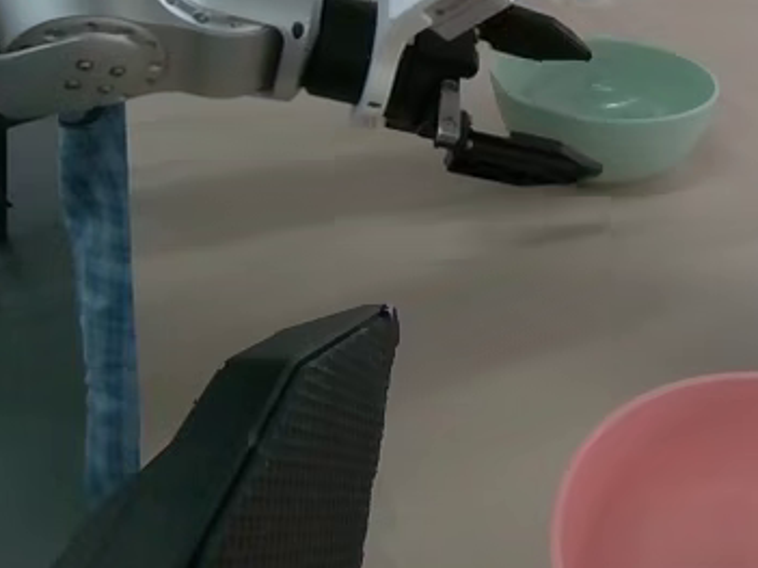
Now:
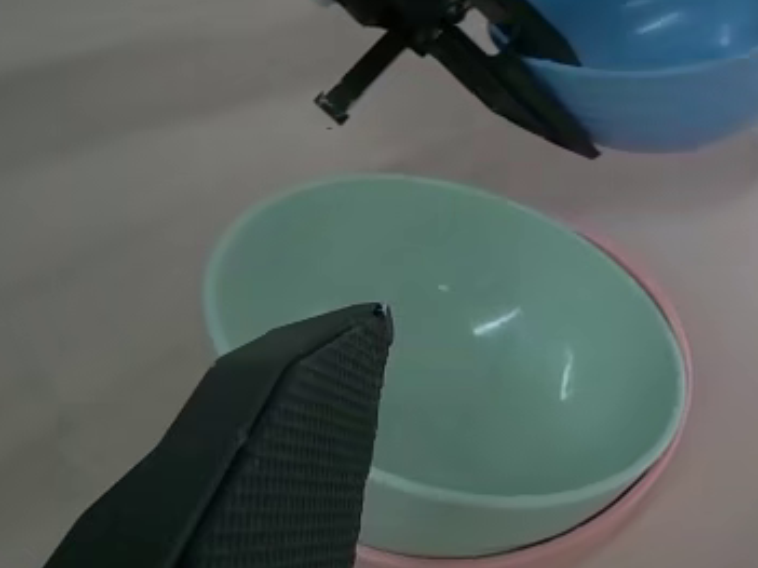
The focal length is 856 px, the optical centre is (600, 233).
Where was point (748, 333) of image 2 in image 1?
out of view
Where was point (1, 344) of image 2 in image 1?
hidden
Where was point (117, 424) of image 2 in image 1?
[431, 523]
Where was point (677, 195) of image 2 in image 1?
out of view
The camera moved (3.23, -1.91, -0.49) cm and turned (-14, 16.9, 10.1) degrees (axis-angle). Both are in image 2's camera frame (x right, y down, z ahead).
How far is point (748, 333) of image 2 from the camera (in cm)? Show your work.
In image 1: out of view, so can't triangulate
Estimated depth ~ 33.7 cm
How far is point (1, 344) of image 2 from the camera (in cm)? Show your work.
In image 1: hidden, so can't triangulate
Estimated depth ~ 29.8 cm
